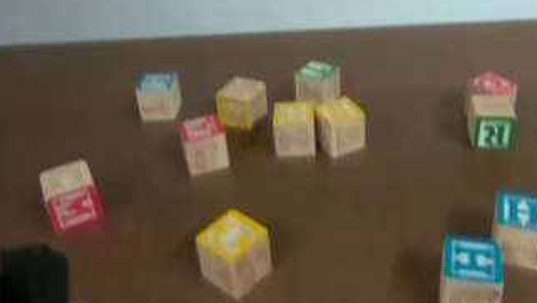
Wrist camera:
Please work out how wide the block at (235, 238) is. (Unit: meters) 0.046
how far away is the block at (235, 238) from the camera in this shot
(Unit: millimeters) 308
